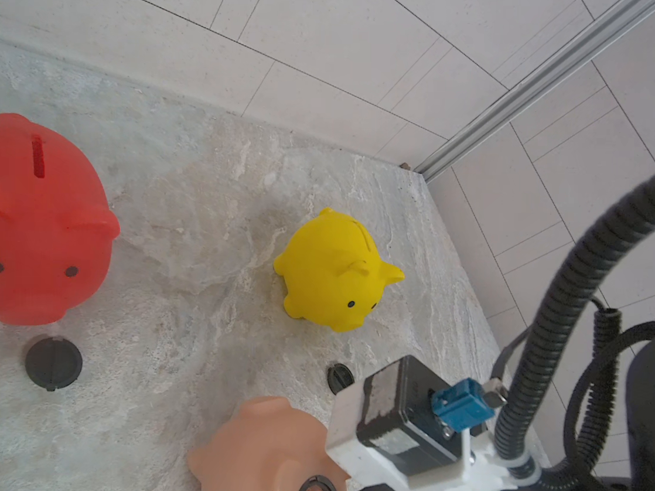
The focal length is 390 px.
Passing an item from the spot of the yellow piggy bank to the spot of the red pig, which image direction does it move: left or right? left
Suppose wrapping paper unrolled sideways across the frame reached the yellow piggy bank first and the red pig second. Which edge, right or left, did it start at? right
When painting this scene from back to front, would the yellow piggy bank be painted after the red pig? no
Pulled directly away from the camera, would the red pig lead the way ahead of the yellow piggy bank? no
